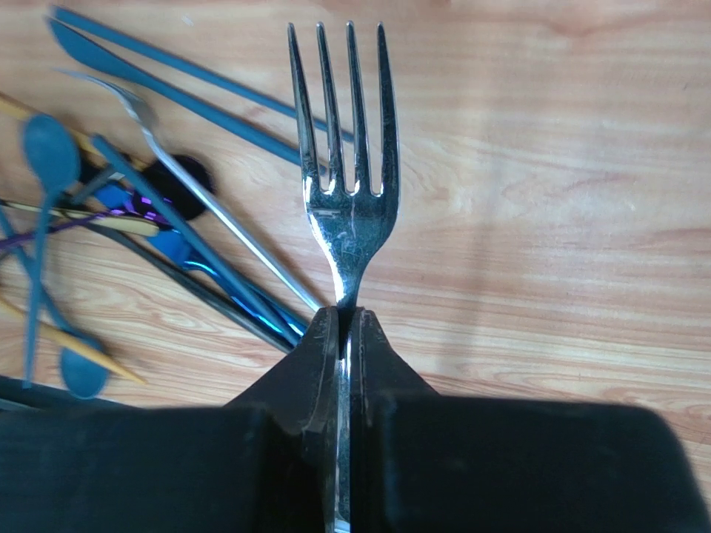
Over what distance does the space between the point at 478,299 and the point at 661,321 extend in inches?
3.45

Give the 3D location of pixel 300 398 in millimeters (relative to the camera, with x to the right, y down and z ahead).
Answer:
(-9, 22, 80)

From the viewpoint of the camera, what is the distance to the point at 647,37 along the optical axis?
206mm

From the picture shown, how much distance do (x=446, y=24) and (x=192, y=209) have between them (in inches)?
6.51

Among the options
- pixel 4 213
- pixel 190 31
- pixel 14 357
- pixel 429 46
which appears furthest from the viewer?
pixel 14 357

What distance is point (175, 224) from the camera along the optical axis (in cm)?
26.9

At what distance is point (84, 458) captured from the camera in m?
0.032

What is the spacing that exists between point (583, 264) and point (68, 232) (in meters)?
0.310

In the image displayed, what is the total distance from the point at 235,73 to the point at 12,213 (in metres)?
0.193

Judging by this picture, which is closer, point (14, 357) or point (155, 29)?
point (155, 29)

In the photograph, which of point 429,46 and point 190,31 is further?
point 190,31

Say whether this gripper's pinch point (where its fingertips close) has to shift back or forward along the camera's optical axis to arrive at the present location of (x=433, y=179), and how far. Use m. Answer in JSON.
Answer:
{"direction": "forward", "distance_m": 0.094}

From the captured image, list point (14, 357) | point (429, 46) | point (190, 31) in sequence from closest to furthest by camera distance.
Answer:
point (429, 46)
point (190, 31)
point (14, 357)

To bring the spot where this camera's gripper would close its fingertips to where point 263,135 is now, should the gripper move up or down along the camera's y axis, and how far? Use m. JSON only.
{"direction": "up", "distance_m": 0.087}

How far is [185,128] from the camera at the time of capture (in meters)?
0.268

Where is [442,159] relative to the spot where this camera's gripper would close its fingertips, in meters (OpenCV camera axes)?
(0.048, -0.070, 0.090)

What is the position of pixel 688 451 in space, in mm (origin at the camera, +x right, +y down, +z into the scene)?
(172, 96, 250)

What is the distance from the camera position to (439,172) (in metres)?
0.241

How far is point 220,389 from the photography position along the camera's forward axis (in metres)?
0.312

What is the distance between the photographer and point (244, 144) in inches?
10.34

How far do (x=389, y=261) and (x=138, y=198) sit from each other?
0.504ft

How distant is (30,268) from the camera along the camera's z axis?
1.008 feet

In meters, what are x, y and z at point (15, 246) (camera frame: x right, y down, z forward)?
(-0.224, -0.013, 0.305)

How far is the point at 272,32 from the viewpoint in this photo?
242 mm

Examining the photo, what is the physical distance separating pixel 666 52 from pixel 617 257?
92 mm

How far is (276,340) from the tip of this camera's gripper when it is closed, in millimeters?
142

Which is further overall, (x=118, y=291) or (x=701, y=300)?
(x=118, y=291)
